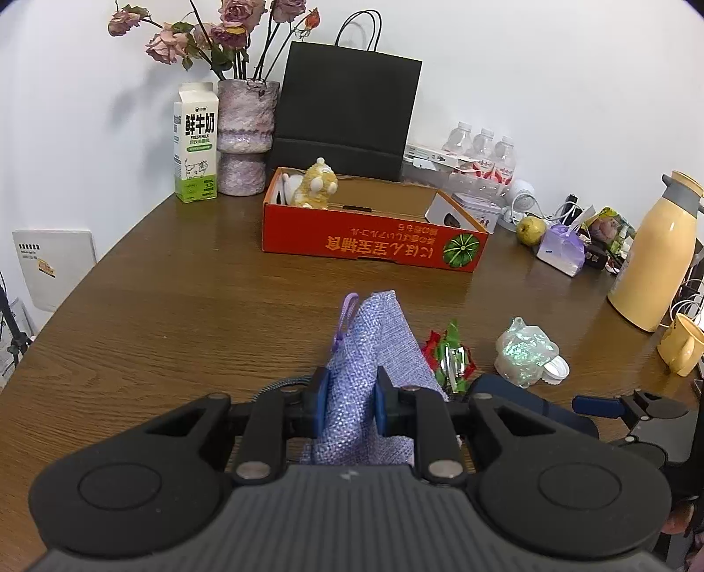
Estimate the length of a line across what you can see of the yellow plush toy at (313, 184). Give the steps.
Physical size ≈ 5.4 cm
Edge pixels: (302, 178), (331, 194)
Size in pixels = √((331 - 302)² + (194 - 178)²) = 33 px
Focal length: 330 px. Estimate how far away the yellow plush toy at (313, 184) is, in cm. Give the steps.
Distance from the camera = focal length · physical size / size in pixels = 330 · 5.4 / 33 = 54.0 cm
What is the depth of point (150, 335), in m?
0.27
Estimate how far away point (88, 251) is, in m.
0.75
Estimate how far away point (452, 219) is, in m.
0.57
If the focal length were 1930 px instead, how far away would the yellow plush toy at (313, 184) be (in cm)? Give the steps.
Distance from the camera = focal length · physical size / size in pixels = 1930 · 5.4 / 33 = 315.8 cm
